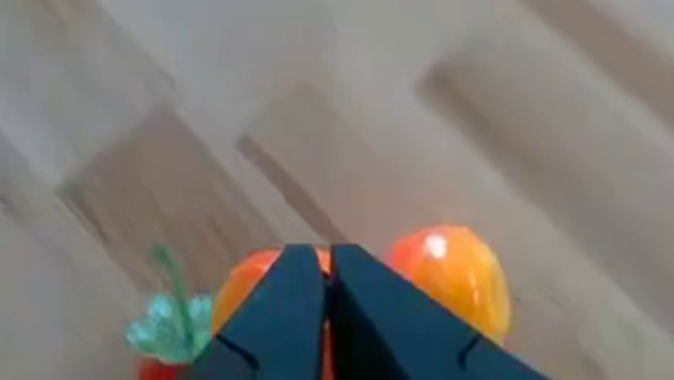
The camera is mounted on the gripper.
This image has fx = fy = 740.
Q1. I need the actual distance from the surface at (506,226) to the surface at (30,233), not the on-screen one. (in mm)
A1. 122

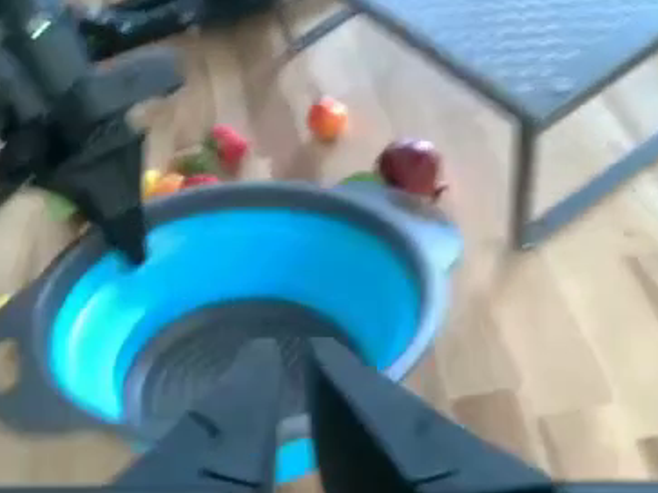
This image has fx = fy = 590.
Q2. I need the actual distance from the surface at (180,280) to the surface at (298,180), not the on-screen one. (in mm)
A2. 187

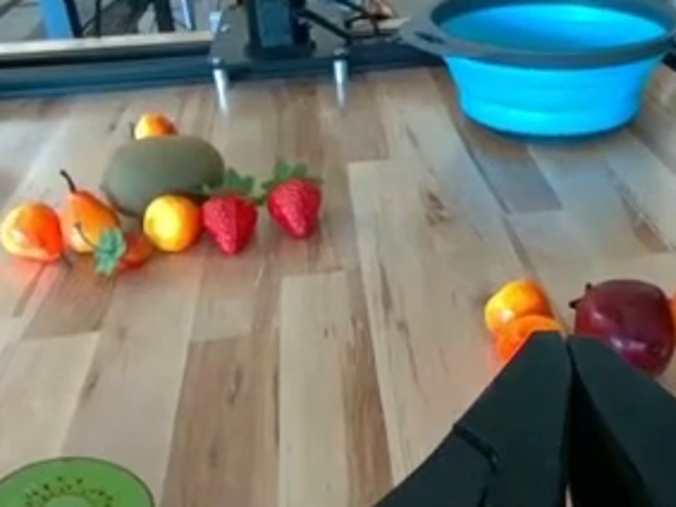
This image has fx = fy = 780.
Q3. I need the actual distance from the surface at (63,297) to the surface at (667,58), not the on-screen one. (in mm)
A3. 586

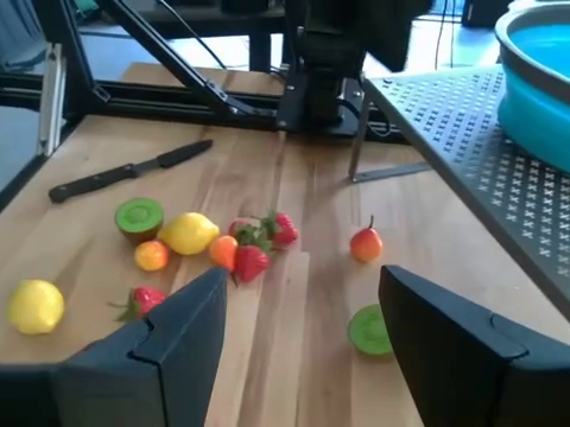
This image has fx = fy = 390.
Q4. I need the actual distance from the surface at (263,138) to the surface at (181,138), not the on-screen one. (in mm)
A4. 118

